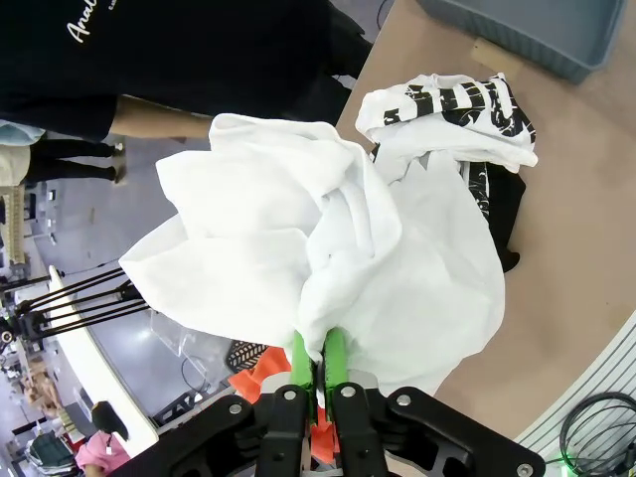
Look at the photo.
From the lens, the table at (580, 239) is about 43.2 centimeters away.
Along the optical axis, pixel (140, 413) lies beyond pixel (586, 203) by 93.2 centimeters.
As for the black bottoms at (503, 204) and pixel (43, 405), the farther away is pixel (43, 405).
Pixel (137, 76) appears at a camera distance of 44.4 centimeters.
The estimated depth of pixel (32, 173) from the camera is 194.6 centimeters.
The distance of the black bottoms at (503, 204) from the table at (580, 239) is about 13.8 centimeters.
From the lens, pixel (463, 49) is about 47.0 centimeters away.
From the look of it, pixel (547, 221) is 45.7 centimeters from the camera.
